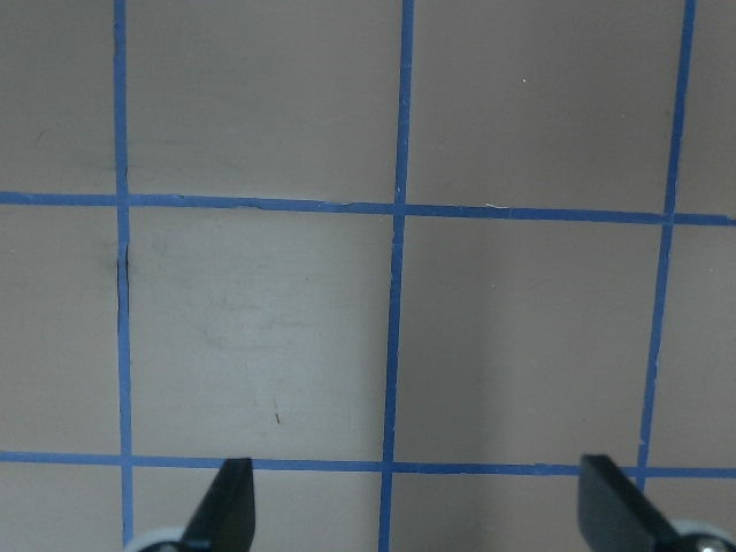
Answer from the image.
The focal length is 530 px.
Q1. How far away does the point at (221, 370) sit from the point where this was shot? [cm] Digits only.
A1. 48.0

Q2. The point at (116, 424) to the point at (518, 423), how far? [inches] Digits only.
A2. 14.5

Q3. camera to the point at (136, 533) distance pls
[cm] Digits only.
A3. 49.7

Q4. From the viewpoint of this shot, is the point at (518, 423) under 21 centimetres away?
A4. No

